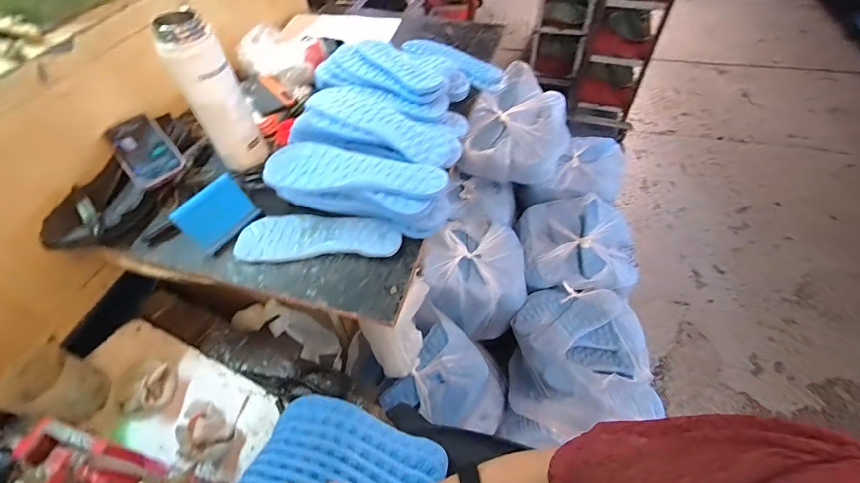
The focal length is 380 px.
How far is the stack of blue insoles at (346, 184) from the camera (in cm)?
56.6
